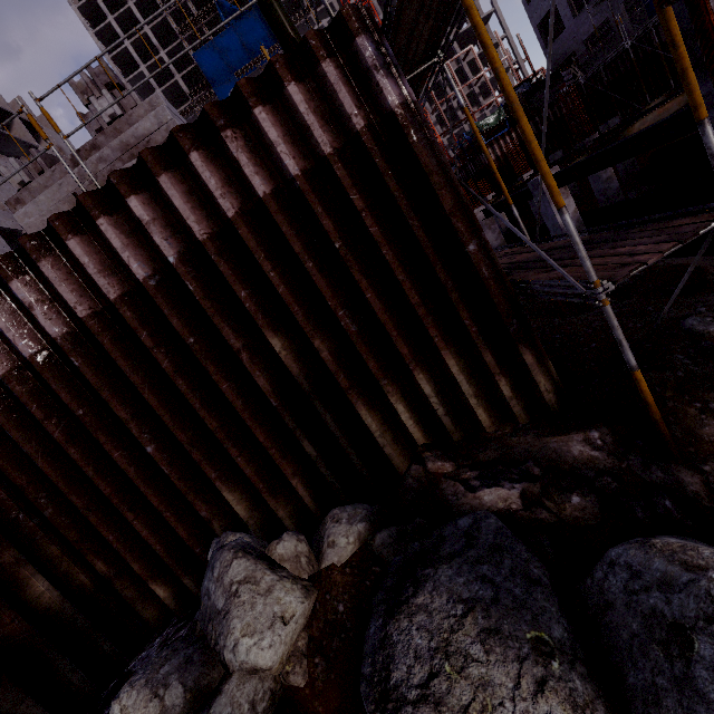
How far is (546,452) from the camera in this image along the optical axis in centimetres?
445

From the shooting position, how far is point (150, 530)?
5.70 meters

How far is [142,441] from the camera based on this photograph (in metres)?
5.34

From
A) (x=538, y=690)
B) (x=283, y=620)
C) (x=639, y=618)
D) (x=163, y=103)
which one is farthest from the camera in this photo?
(x=163, y=103)

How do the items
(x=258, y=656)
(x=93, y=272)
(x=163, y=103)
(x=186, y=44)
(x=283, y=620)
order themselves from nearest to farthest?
1. (x=258, y=656)
2. (x=283, y=620)
3. (x=93, y=272)
4. (x=163, y=103)
5. (x=186, y=44)

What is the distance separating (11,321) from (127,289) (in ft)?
5.42

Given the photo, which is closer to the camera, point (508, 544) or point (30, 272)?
point (508, 544)

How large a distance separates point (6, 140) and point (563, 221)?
56252mm

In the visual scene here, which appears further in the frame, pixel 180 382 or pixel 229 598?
pixel 180 382

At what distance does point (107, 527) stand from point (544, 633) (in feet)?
20.2

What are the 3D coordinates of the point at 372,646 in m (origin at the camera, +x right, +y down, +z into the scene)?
(0.13, 2.47, 3.04)

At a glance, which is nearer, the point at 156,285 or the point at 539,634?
the point at 539,634

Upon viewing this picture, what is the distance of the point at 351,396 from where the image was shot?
5301 millimetres

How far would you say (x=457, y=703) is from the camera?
7.98 ft

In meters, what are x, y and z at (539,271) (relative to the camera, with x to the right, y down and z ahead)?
(2.76, -1.29, 5.40)

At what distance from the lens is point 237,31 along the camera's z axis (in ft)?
186

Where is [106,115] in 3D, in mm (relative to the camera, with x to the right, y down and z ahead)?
(-5010, -4831, 7141)

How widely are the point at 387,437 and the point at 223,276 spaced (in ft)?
11.0

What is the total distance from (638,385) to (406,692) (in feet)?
12.2

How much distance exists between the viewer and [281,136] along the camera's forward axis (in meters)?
4.55

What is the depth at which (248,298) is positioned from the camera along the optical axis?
16.2 ft

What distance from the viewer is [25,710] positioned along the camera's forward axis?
14.0 feet

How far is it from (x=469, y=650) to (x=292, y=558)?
7.30ft
